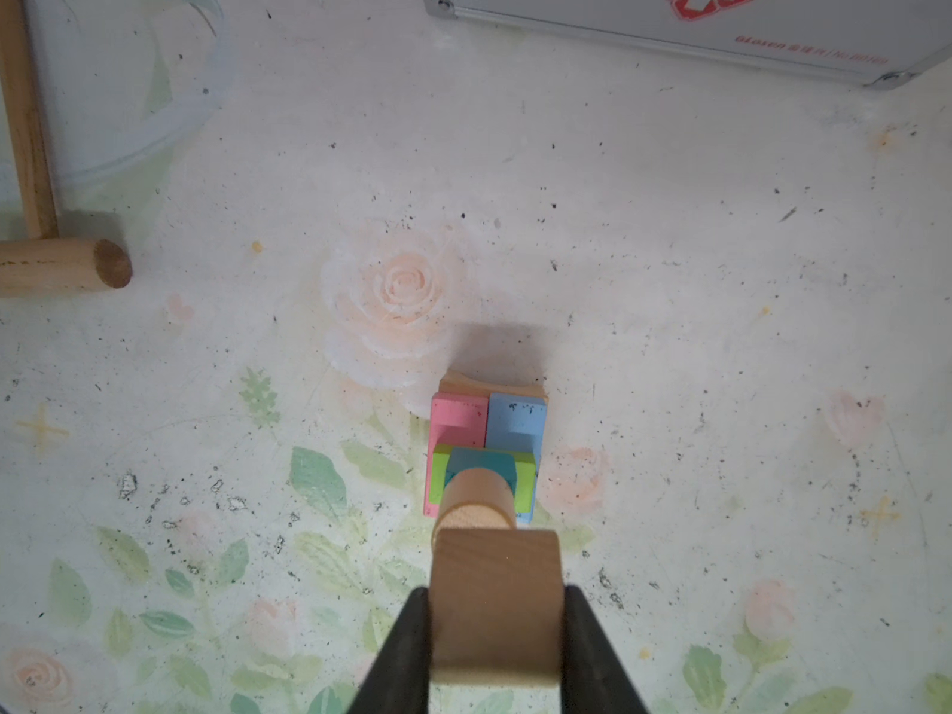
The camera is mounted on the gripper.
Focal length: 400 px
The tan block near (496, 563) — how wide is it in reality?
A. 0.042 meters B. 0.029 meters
B. 0.029 meters

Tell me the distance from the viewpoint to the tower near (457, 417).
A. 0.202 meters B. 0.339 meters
A. 0.202 meters

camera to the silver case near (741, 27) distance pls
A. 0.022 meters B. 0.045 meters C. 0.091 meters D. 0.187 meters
D. 0.187 meters

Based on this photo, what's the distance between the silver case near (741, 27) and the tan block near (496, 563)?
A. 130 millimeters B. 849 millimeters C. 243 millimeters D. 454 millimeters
C. 243 millimeters

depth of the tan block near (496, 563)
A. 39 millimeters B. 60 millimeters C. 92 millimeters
C. 92 millimeters

